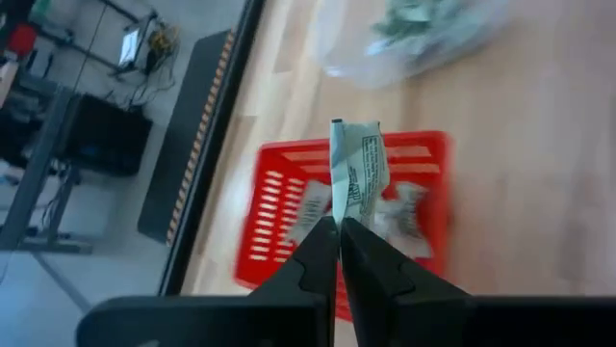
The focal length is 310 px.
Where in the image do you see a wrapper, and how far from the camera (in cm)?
(356,167), 11.7 cm

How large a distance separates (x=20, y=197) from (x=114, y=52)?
1638 mm

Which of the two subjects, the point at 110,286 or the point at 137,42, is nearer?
the point at 110,286

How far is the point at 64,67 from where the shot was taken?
3651 millimetres

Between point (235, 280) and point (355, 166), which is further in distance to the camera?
point (235, 280)

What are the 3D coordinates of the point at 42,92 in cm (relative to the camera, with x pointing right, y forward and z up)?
(-197.2, 226.8, 62.5)

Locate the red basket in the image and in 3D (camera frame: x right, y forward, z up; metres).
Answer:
[274, 206], at (-0.031, 0.265, -0.025)

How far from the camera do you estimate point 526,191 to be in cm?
19.1

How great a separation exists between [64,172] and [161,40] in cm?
127.1

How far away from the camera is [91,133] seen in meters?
2.009

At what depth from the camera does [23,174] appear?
1.994 metres

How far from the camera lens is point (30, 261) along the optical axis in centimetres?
289.1

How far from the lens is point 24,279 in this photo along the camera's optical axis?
9.406 ft

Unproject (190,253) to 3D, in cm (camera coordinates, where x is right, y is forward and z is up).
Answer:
(-14.1, 36.2, -8.8)

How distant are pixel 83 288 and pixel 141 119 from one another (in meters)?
1.305

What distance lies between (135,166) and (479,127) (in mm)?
2391

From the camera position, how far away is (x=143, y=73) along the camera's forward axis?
262.7 centimetres

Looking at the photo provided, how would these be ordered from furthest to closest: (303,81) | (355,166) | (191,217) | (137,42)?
(137,42), (191,217), (303,81), (355,166)

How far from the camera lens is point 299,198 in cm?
28.3
